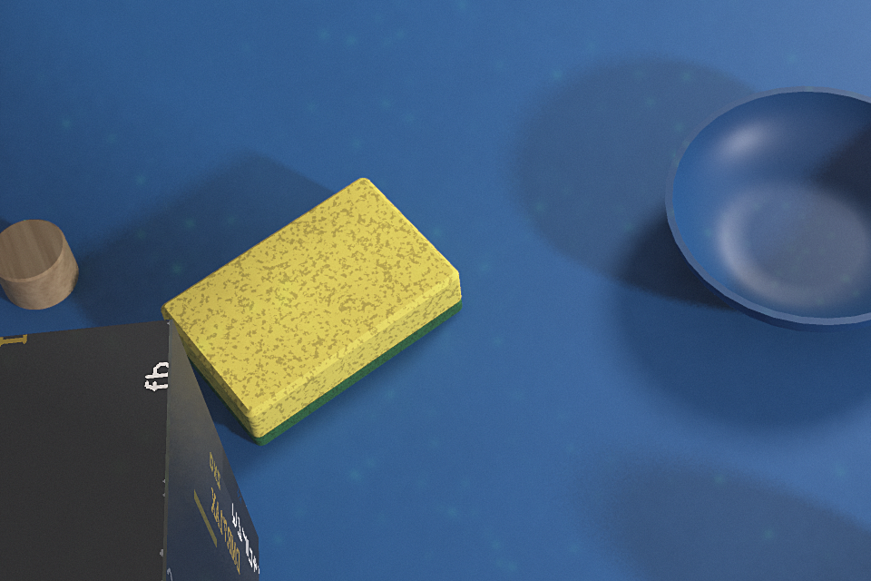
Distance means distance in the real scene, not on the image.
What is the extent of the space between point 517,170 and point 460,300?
74mm

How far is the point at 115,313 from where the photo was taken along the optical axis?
2.198ft

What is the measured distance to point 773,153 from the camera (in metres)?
0.678

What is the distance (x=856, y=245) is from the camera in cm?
65.5

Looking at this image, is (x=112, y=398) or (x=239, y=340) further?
(x=239, y=340)

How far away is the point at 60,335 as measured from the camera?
47.9 cm

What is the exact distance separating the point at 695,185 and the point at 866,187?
0.072 m

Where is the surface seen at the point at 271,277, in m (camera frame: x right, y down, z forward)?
(-0.065, -0.005, 0.642)

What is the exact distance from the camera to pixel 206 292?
0.641m

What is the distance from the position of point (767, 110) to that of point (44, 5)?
34.8 cm

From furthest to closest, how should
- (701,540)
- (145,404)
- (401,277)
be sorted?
(401,277), (701,540), (145,404)

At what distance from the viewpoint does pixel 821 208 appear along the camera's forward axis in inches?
26.26

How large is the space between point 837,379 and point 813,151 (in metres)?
0.107

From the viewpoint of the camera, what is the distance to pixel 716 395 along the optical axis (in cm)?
62.7

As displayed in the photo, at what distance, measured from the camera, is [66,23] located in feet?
2.512

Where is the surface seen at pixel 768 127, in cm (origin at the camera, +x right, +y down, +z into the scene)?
(14.0, -6.9, 67.6)
